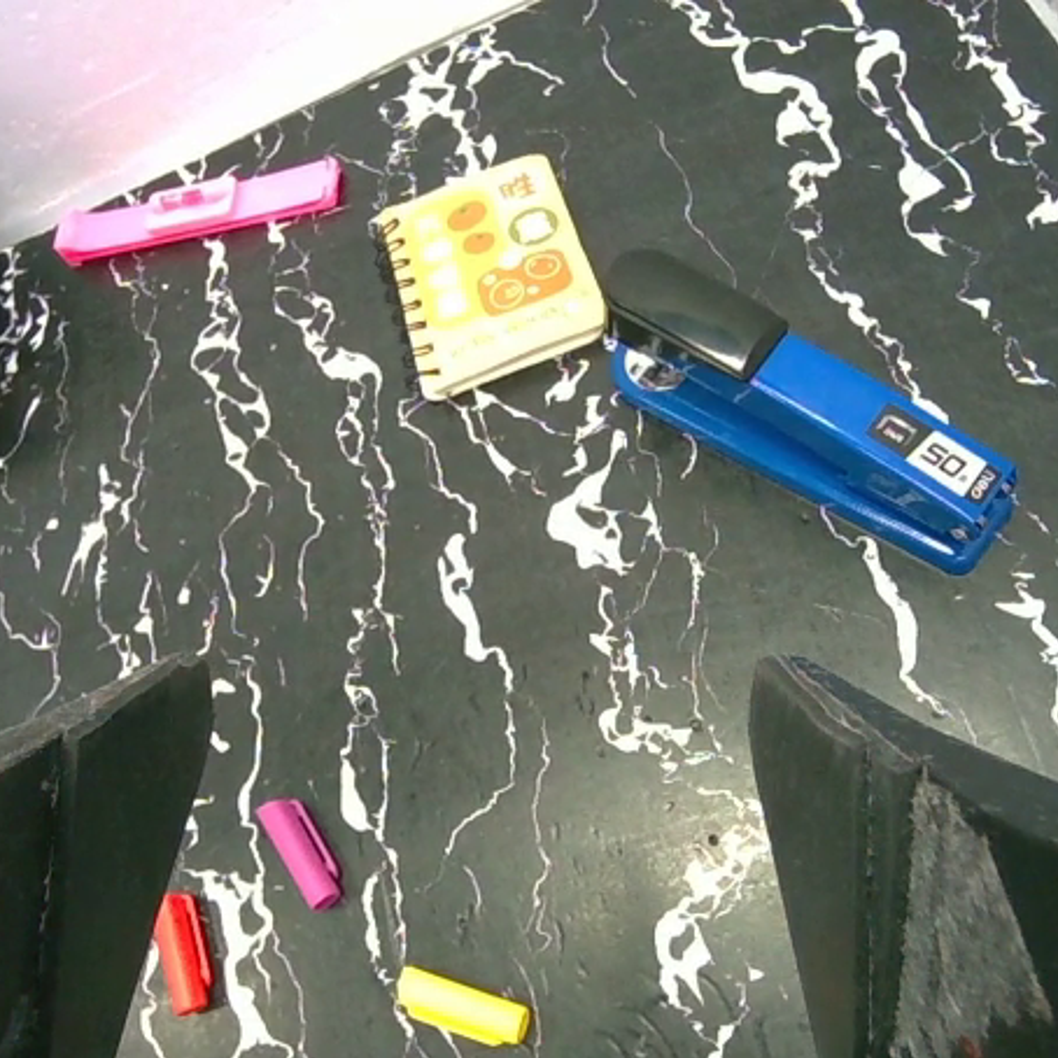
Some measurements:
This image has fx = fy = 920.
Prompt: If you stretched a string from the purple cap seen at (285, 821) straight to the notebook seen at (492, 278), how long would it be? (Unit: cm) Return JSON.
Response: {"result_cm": 23.1}

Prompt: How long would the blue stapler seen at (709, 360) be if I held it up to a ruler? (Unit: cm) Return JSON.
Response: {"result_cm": 14.6}

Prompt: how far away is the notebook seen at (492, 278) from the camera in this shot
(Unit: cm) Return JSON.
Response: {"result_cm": 38.5}

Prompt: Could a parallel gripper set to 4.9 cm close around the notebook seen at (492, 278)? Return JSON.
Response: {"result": false}

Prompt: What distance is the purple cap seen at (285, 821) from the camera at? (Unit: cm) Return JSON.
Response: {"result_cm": 32.2}

